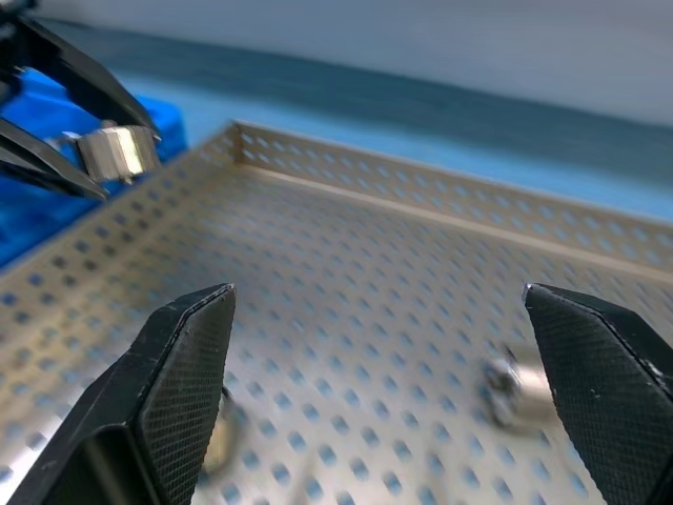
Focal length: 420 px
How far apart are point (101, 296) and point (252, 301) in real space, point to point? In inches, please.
I get 3.4 inches.
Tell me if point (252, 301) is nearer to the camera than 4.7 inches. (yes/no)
no
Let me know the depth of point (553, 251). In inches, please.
Close to 11.2 inches.
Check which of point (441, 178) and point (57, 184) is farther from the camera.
I think point (441, 178).
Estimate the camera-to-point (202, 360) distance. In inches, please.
The depth is 3.1 inches.
